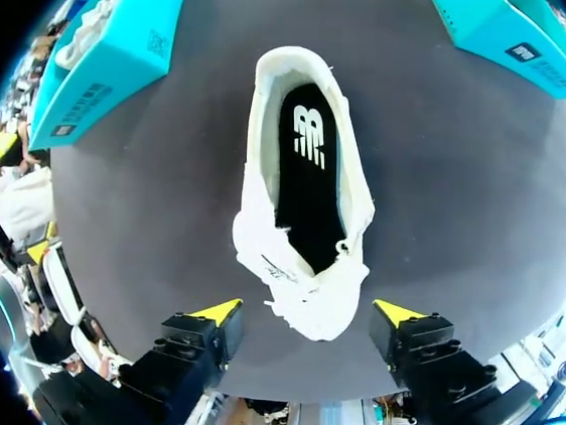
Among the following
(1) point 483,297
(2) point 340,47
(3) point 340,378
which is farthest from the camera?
(3) point 340,378

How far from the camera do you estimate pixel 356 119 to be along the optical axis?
0.208 meters

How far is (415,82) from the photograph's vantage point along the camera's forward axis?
0.183m

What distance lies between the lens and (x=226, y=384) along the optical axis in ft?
1.134

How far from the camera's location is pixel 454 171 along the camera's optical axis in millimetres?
195

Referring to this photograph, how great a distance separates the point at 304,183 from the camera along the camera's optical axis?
7.77 inches

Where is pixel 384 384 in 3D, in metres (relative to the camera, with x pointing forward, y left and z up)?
(0.279, -0.189, -0.339)

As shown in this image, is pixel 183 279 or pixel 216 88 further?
pixel 183 279

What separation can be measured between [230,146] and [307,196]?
0.372ft

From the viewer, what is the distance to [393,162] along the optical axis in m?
0.210

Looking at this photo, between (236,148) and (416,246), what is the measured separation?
24.8 cm

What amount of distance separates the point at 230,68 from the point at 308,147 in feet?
0.514

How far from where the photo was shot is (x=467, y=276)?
214 mm

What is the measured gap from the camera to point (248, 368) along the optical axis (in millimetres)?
315

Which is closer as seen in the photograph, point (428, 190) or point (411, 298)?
point (428, 190)

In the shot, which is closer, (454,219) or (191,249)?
(454,219)

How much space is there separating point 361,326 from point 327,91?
291mm

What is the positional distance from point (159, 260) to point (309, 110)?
29.9cm

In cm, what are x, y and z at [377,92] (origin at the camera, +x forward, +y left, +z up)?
(19.6, -10.2, 13.9)

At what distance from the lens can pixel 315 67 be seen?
0.105 metres

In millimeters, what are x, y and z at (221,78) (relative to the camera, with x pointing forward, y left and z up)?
(221, 83, 169)

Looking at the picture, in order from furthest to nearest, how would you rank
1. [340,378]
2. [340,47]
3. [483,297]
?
[340,378]
[483,297]
[340,47]

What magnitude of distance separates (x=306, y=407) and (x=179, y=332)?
0.795m
